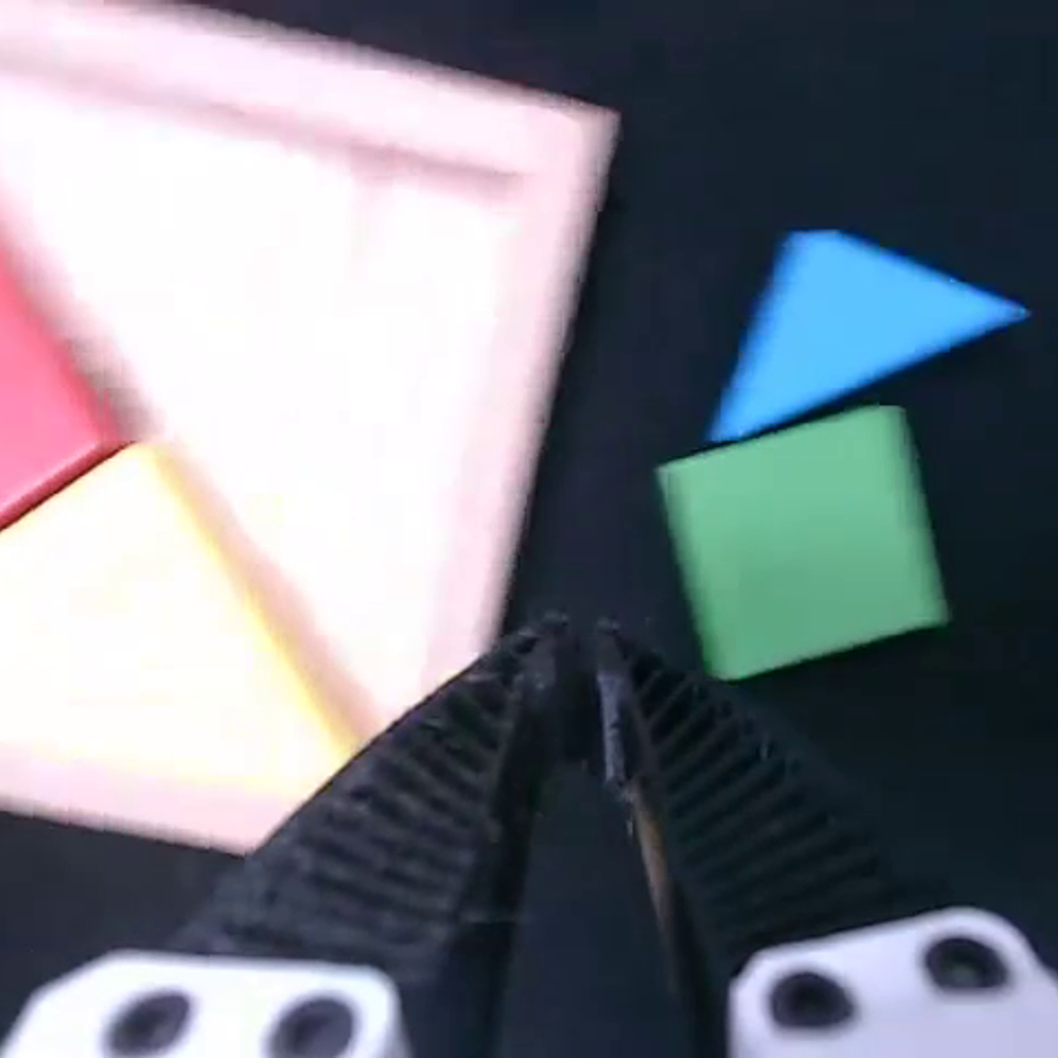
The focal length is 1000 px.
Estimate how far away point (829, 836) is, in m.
0.093
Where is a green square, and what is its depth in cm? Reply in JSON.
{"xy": [805, 536], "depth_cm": 15.8}
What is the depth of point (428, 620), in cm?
16.5
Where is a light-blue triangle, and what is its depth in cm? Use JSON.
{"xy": [854, 325], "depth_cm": 15.5}
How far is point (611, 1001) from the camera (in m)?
0.173
